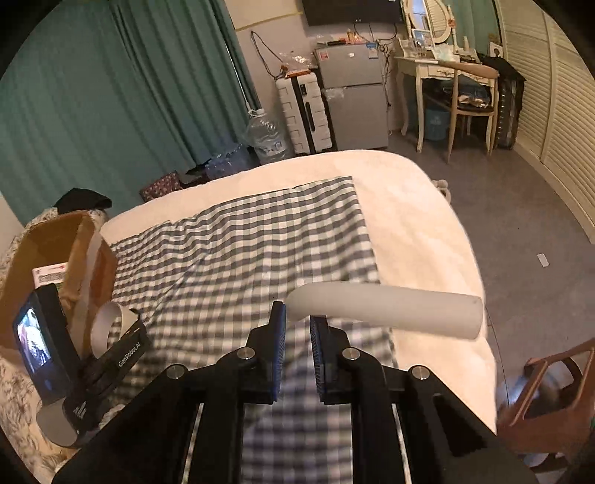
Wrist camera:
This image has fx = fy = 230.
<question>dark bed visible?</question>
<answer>no</answer>
<question>Please compare point <120, 372> and the bed seen at <420, 209> and say which is nearer to the camera. Answer "can't see it" if you can't see it.</question>
<answer>Of point <120, 372> and the bed seen at <420, 209>, the lower depth value goes to point <120, 372>.</answer>
